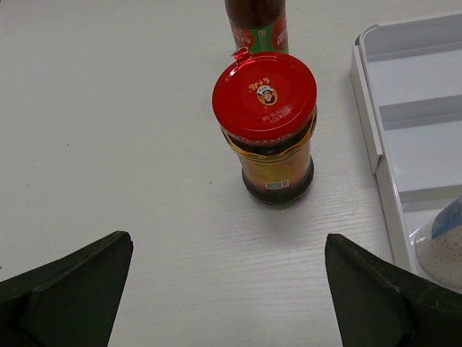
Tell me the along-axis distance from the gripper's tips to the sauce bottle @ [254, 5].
Approx. 22.3 centimetres.
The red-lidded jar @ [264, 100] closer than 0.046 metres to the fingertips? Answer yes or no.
No.
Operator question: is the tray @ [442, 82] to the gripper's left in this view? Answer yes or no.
No.
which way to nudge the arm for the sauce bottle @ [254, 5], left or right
Right.
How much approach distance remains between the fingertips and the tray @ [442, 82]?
Approx. 22.1 centimetres.
